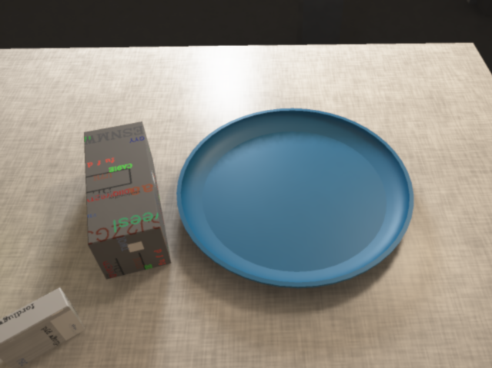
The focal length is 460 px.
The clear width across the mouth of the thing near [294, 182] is 22.6 cm.
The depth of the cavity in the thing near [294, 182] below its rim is 1.6 cm.
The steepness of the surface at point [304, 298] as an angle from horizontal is 0 deg.
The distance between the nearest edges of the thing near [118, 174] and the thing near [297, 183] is 1.6 cm.
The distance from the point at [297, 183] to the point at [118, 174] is 17.8 cm.
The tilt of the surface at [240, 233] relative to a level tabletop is 0 deg.
